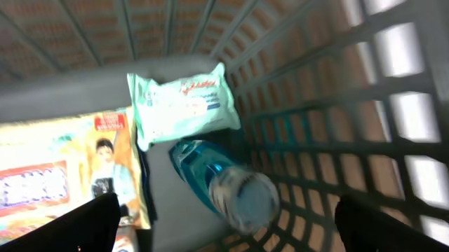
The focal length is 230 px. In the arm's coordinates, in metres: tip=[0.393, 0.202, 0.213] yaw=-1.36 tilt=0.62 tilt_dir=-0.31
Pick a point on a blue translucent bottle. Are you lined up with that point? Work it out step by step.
Blue translucent bottle: pixel (240, 203)
Where the gripper would land if lowered vertically: (171, 165)
Error right in the image: about 0.017 m
Error up in the image: about -0.005 m
Image right, in the arm's axes = (cos(yaw), sin(yaw)) = (cos(-1.36), sin(-1.36)) = (0.209, -0.978)
Image up, in the arm's axes = (-sin(yaw), cos(yaw)) = (0.978, 0.209)
Move = error right * image right + error up * image up = 0.017 * (0.209, -0.978) + (-0.005) * (0.978, 0.209) = (-0.001, -0.018) m
New position = tip + move = (0.393, 0.202) + (-0.001, -0.018) = (0.392, 0.184) m
Distance to move = sqrt((-0.001)^2 + (-0.018)^2) = 0.018 m
Lined up (within 0.02 m)? 0.018 < 0.02, so yes
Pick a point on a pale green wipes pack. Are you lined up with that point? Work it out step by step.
Pale green wipes pack: pixel (183, 108)
Where the gripper would land if lowered vertically: (171, 165)
Error right in the image: about 0.009 m
Error up in the image: about 0.065 m
Image right, in the arm's axes = (cos(yaw), sin(yaw)) = (cos(-1.36), sin(-1.36)) = (0.209, -0.978)
Image up, in the arm's axes = (-sin(yaw), cos(yaw)) = (0.978, 0.209)
Move = error right * image right + error up * image up = 0.009 * (0.209, -0.978) + 0.065 * (0.978, 0.209) = (0.065, 0.005) m
New position = tip + move = (0.393, 0.202) + (0.065, 0.005) = (0.458, 0.207) m
Distance to move = sqrt(0.065^2 + 0.005^2) = 0.065 m
Lined up (within 0.02 m)? 0.065 >= 0.02, so no
